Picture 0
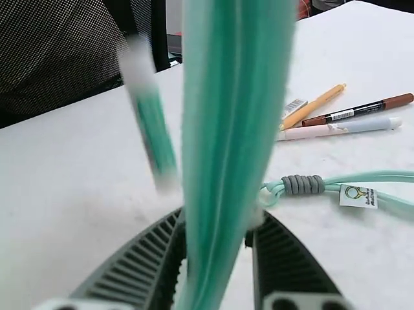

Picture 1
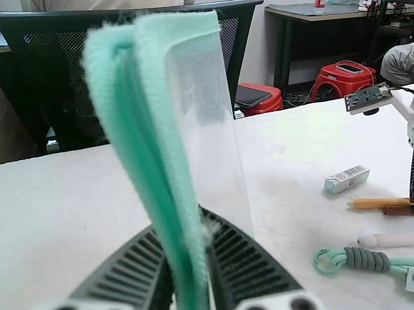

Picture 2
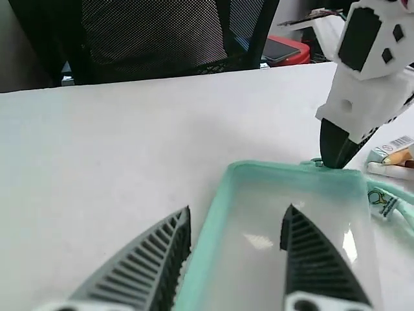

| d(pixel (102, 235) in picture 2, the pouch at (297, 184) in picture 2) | 19.0 cm |
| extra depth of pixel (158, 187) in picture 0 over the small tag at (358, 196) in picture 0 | 4.1 cm |
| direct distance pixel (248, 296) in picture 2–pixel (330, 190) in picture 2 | 13.1 cm |
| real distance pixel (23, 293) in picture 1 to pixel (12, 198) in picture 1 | 16.5 cm |
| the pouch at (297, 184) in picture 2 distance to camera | 29.4 cm |
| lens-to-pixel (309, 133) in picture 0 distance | 34.2 cm |
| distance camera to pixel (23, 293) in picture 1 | 26.5 cm |
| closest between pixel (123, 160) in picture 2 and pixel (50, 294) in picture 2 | Pixel (50, 294) in picture 2 |
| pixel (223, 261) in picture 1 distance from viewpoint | 9.6 cm |
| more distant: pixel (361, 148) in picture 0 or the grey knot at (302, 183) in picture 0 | Pixel (361, 148) in picture 0 |
